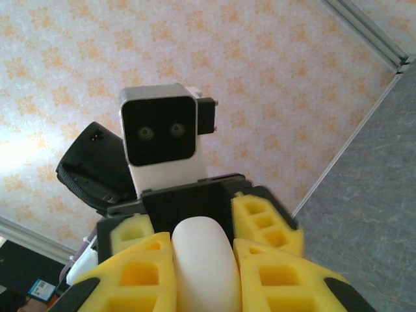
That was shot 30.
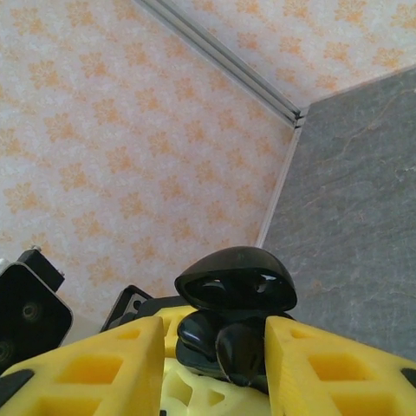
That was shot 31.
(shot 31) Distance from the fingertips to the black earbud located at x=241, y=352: 0.9cm.
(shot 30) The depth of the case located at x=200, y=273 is 6.7cm.
